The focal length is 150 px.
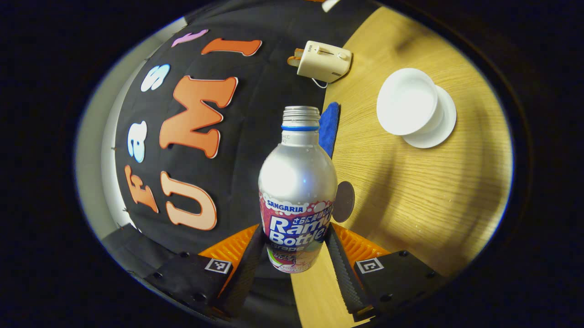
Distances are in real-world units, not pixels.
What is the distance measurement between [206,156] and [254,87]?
35.6 cm

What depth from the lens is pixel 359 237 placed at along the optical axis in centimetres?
10.2

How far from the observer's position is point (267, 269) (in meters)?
0.546

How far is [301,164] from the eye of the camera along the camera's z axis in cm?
8.9

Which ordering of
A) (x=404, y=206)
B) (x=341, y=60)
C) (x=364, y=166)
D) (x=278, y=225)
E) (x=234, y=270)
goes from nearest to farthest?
(x=234, y=270) → (x=278, y=225) → (x=404, y=206) → (x=364, y=166) → (x=341, y=60)

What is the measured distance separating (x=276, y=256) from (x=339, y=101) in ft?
1.525

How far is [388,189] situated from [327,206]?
4.82 inches

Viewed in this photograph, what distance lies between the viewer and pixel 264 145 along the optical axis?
0.512 m

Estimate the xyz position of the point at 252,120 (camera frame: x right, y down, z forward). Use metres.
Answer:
(-0.144, -0.186, 0.491)

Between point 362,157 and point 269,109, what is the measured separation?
40.2cm

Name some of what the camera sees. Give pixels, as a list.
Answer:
- open teacup (406, 101)

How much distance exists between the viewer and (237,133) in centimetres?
48.4

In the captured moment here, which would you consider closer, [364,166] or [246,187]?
[364,166]

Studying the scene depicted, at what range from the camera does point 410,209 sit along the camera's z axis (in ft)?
0.383

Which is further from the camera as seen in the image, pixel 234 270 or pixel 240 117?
pixel 240 117

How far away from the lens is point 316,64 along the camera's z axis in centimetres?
34.0

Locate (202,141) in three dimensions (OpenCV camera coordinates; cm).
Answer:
(-33.1, -10.4, 46.0)

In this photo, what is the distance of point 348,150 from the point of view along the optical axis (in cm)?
30.1
